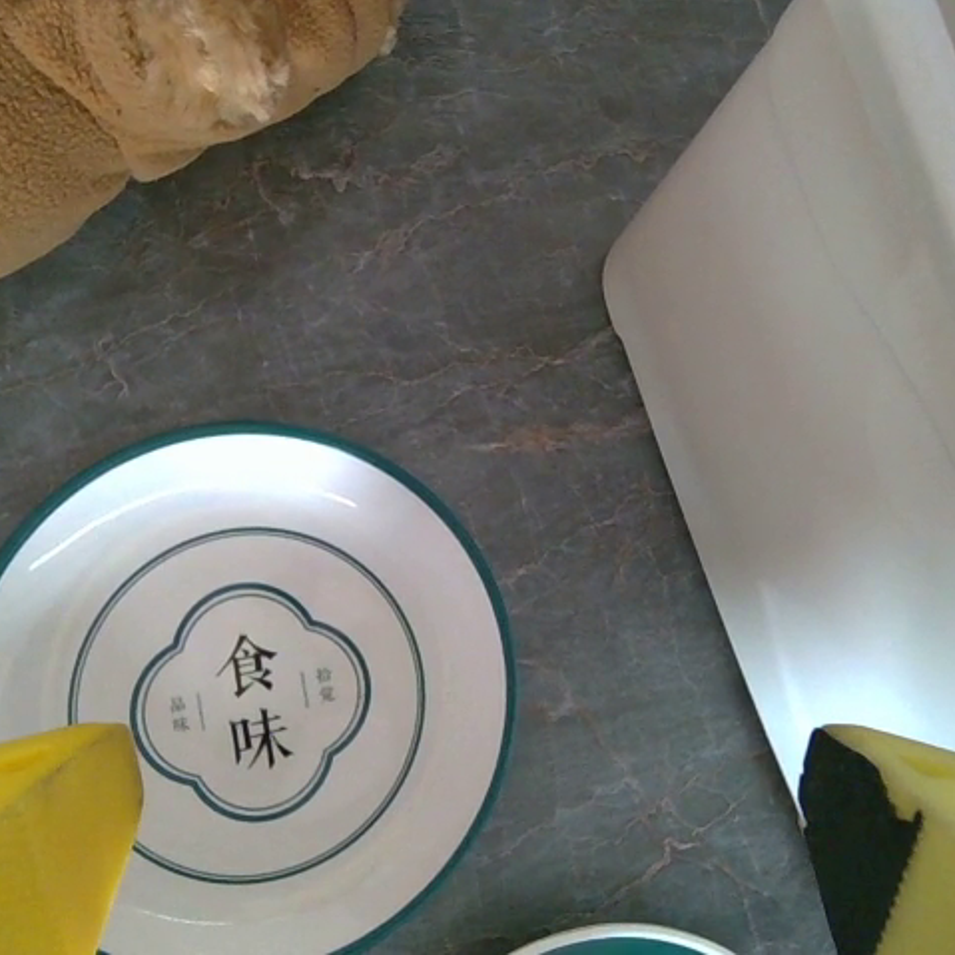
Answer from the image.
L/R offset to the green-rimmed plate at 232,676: 3.0 in left
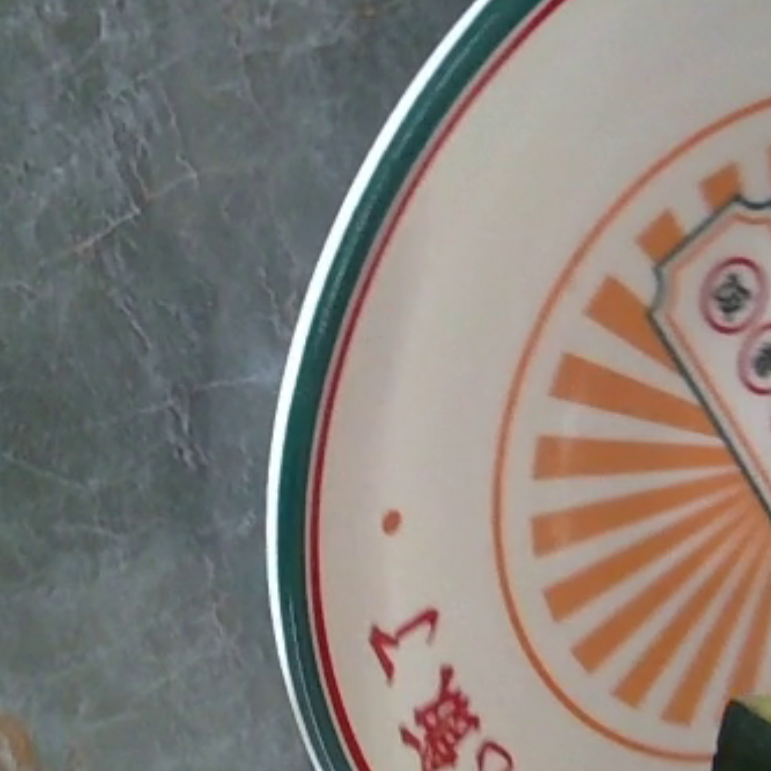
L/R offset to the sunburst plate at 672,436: 2.1 in right
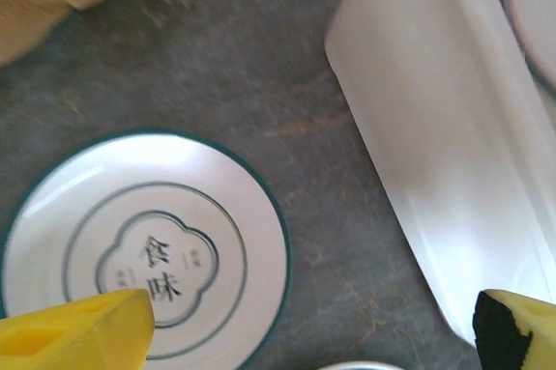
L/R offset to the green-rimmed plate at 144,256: 4.4 in left
